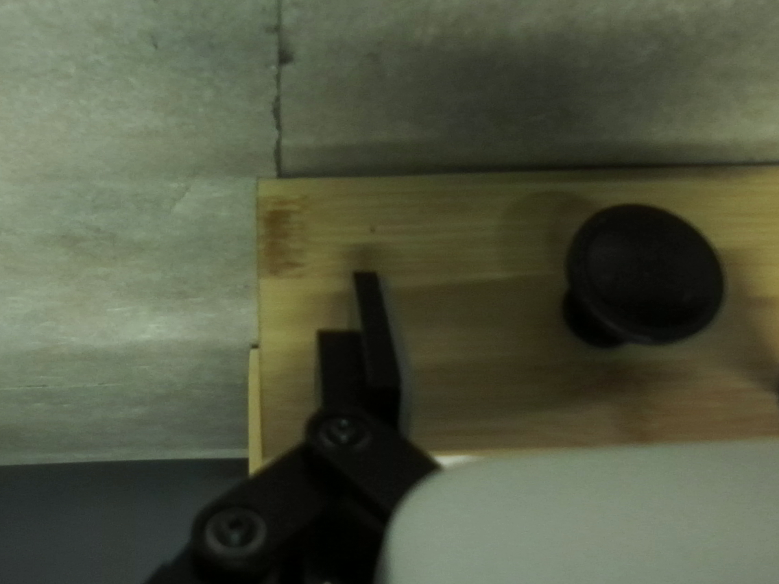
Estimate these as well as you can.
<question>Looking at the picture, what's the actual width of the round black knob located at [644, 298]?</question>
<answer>Around 0.03 m</answer>
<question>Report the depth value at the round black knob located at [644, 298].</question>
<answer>Around 0.15 m</answer>
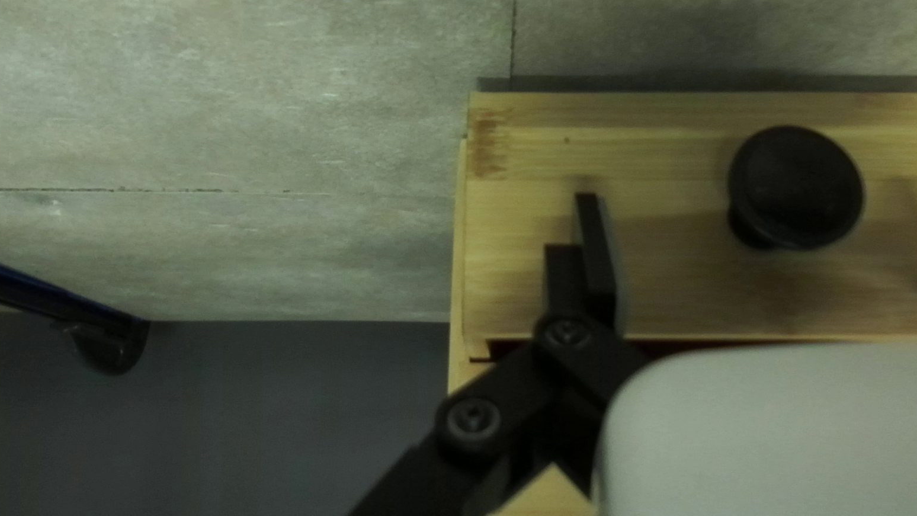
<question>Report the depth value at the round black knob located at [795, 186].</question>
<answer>Around 0.16 m</answer>
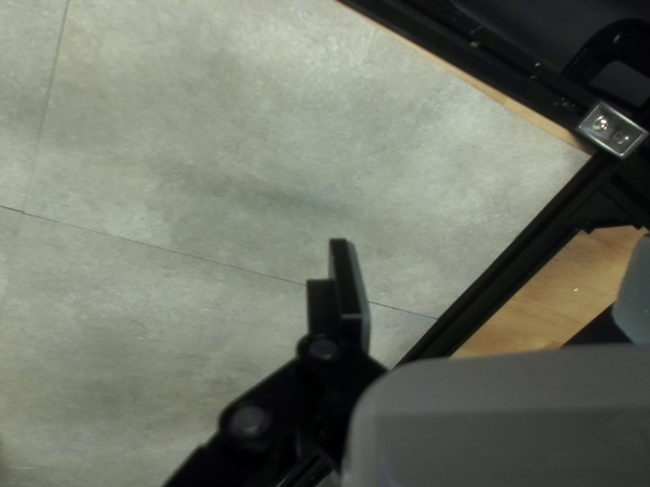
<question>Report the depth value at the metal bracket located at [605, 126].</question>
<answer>Around 0.29 m</answer>
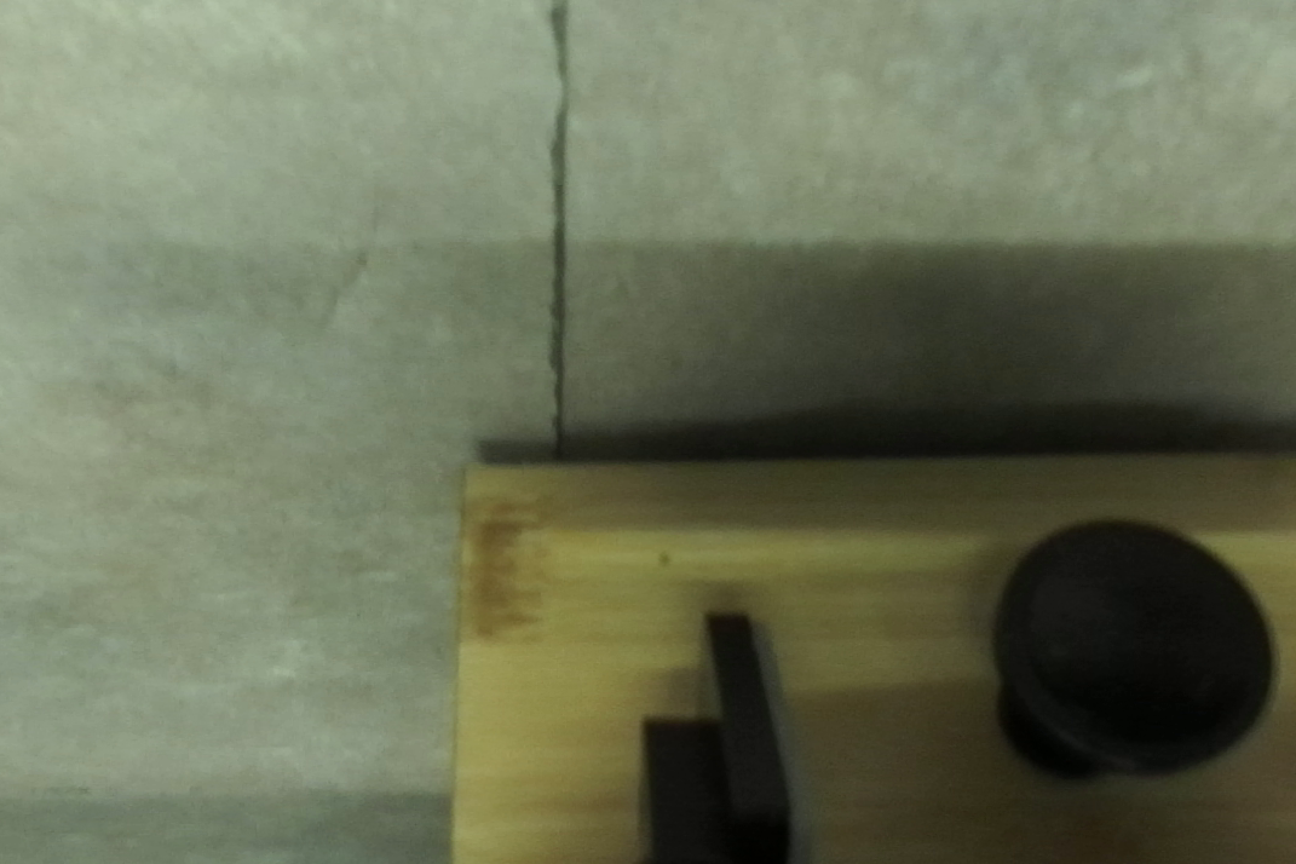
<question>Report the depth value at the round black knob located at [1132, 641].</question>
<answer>Around 0.16 m</answer>
